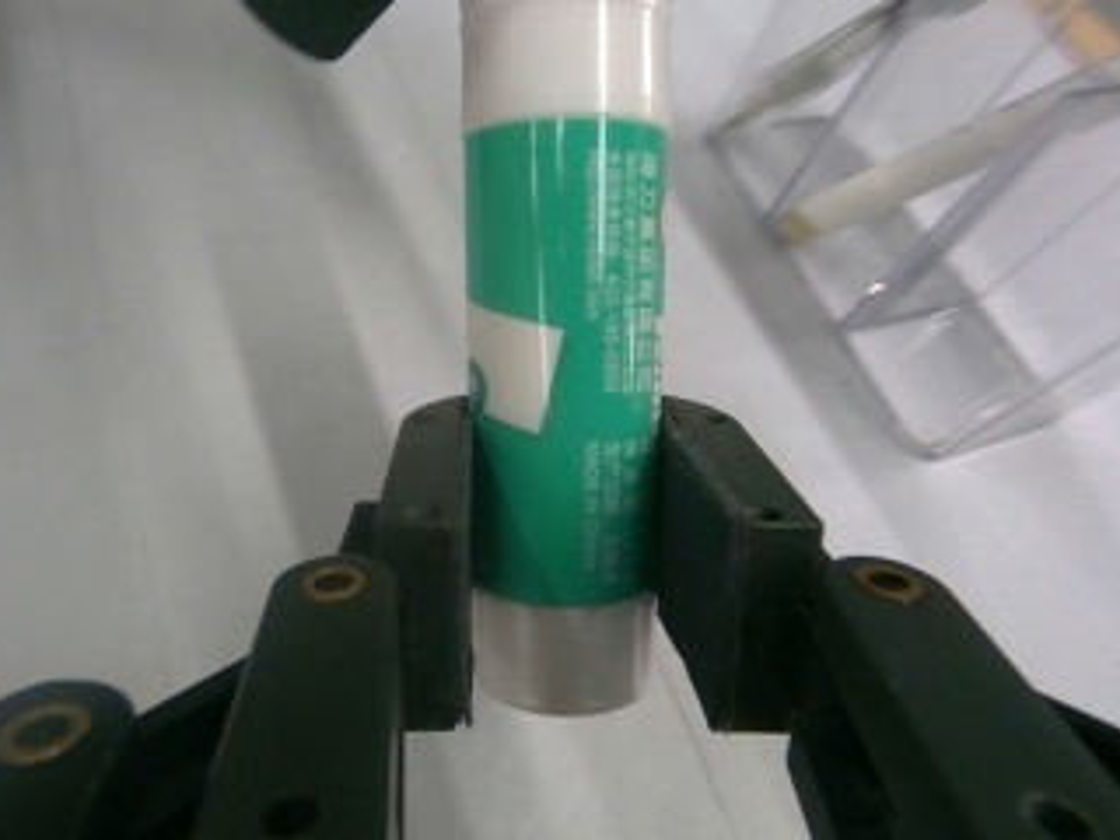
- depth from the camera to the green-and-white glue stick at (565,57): 0.083 metres
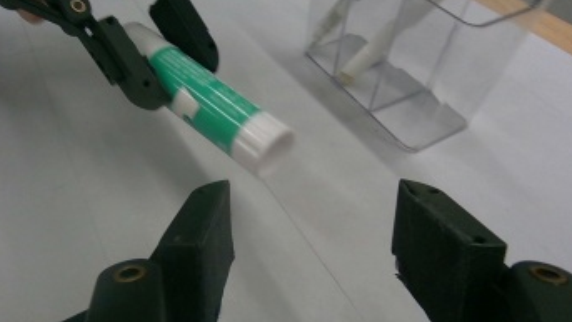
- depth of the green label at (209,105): 0.149 metres
